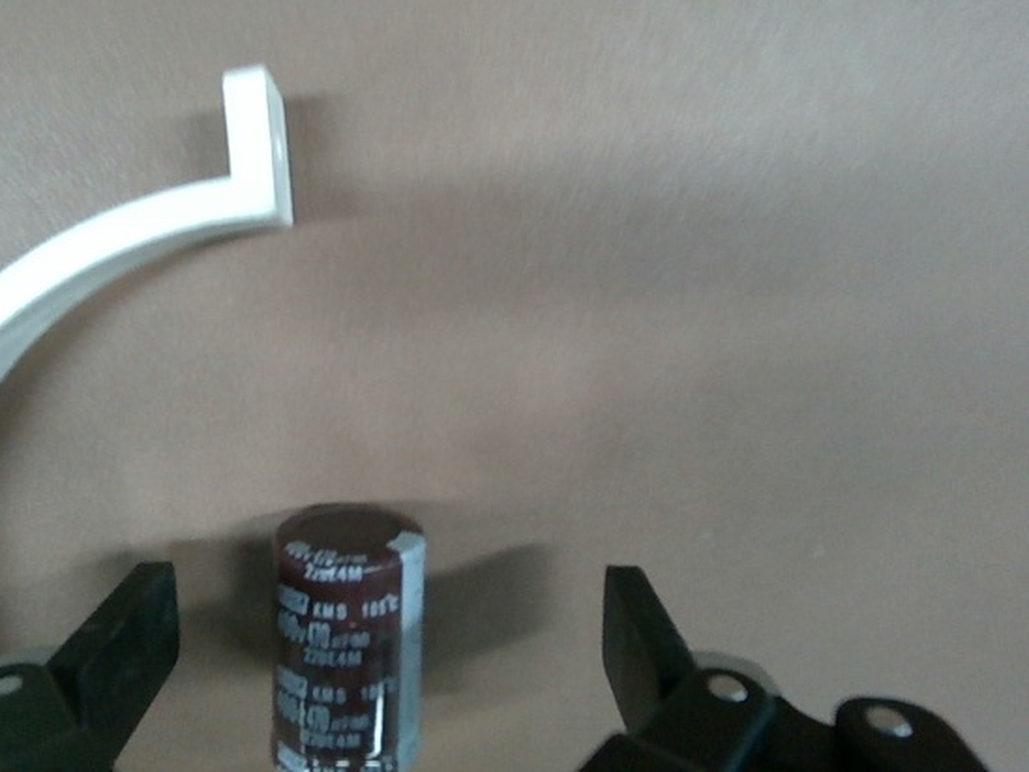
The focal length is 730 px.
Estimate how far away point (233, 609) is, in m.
0.157
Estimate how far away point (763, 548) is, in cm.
17.0
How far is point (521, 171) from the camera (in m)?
0.152
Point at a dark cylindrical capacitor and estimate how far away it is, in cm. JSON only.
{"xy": [347, 557], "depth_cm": 13.1}
